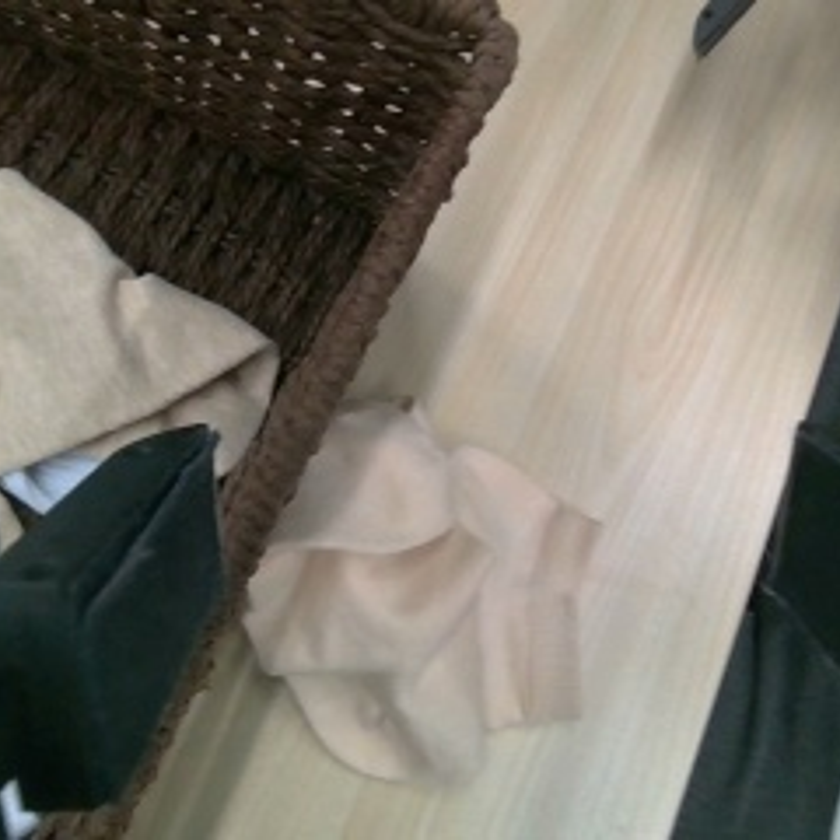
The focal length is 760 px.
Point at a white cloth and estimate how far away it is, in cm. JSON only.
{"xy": [407, 621], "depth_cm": 22.2}
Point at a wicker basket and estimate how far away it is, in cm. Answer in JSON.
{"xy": [250, 131], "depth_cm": 24.6}
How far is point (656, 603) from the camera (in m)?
0.278
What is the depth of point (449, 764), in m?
0.244
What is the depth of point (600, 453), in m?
0.285
